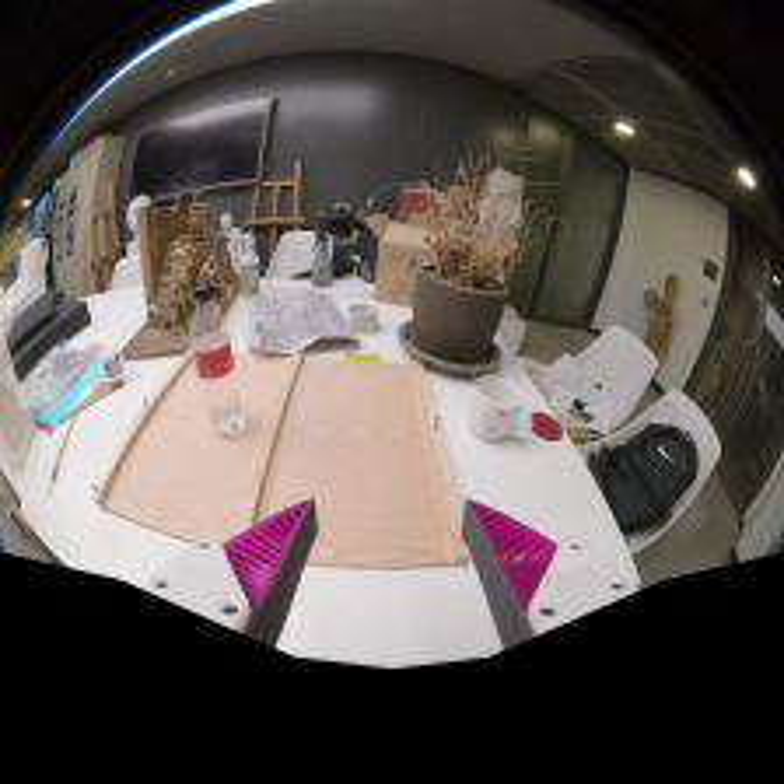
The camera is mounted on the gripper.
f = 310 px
To reach the cardboard box located at (404, 246), the red-capped bottle would have to move horizontally in the image, toward the right.
the cardboard box located at (404, 246) is the destination; in depth from the camera, the red-capped bottle goes farther
Pushing the red-capped bottle to the dark pot located at (449, 323) moves it, in depth from the camera, farther
Which way the dark pot located at (449, 323) moves to reach the red-capped bottle, left or right in the image: left.
